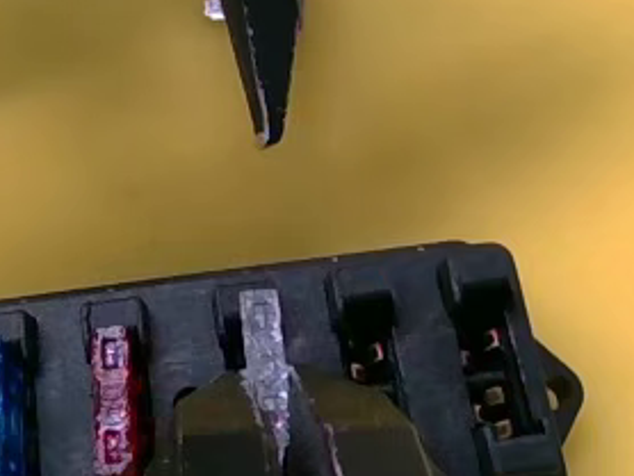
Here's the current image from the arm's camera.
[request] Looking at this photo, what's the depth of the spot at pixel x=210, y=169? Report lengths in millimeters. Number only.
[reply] 150
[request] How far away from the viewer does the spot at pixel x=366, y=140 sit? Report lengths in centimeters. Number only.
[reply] 15.4
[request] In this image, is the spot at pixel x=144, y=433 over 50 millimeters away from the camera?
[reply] Yes.
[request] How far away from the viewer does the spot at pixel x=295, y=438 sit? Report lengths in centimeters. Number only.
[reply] 9.1
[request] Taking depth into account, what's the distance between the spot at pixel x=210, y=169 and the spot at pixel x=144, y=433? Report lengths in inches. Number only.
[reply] 2.3
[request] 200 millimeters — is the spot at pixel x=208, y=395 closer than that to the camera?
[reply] Yes.
